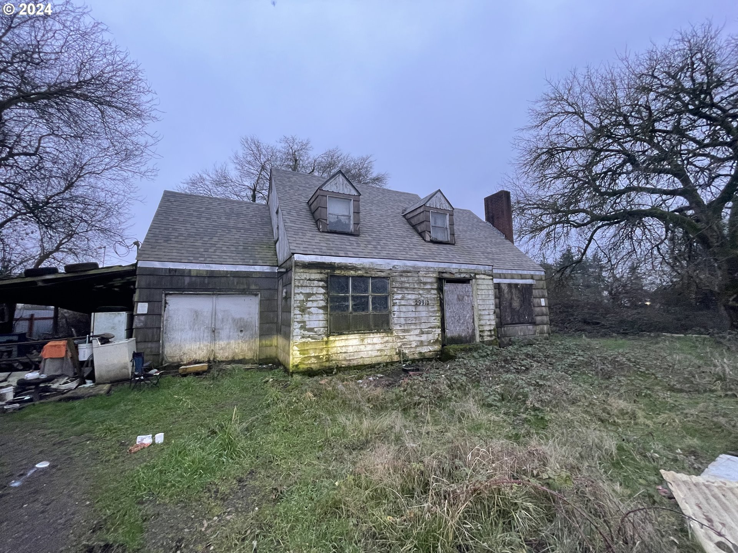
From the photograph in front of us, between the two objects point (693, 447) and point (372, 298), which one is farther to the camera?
point (372, 298)

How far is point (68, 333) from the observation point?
15633 millimetres

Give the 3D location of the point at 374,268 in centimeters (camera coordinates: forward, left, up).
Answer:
(930, -16, 26)

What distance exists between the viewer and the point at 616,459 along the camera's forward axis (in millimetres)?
3789

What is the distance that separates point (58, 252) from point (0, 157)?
5.52m

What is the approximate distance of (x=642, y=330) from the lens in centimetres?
1556

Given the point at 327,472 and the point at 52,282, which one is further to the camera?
the point at 52,282

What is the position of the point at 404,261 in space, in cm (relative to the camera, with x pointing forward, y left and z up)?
(973, -116, 49)

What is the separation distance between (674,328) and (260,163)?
1151 inches

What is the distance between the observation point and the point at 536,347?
431 inches

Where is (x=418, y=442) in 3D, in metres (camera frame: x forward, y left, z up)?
(3.88, -0.65, -2.20)

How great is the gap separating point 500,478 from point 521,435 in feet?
6.06

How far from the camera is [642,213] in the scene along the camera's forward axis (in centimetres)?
1294

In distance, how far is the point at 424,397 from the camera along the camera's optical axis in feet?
19.7

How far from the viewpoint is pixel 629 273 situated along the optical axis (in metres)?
14.3

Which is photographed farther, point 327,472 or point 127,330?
point 127,330

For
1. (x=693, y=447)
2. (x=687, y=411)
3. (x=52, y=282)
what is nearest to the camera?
(x=693, y=447)

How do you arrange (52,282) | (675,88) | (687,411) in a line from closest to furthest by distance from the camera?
(687,411) < (52,282) < (675,88)

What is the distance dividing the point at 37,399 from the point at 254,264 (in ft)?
18.9

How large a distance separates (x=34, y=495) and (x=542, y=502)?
560 cm

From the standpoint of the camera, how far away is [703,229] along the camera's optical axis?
10891mm

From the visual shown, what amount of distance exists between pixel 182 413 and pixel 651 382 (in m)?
10.3

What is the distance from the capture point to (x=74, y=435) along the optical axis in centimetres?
496
